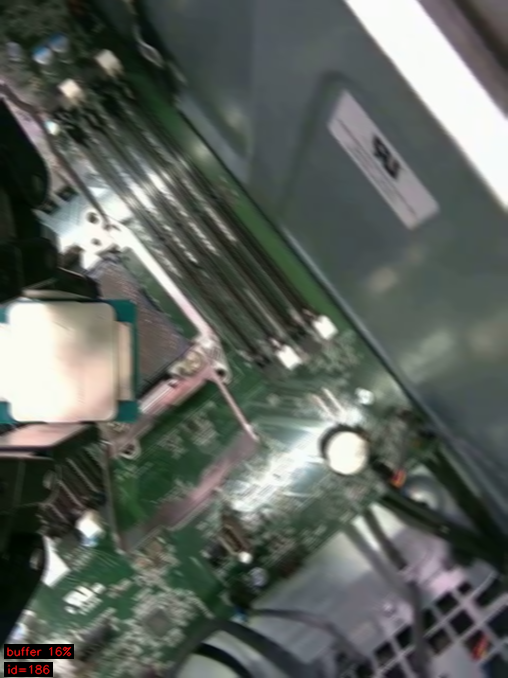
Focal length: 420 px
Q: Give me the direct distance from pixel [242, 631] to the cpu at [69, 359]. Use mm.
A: 131 mm
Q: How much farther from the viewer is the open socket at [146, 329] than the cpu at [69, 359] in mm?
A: 45 mm
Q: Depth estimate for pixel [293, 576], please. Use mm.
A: 216 mm
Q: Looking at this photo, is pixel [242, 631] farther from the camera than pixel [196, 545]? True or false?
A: false
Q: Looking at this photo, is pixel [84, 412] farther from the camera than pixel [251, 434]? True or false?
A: false
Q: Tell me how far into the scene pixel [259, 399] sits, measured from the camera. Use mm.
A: 200 mm
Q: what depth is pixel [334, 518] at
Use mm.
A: 203 mm
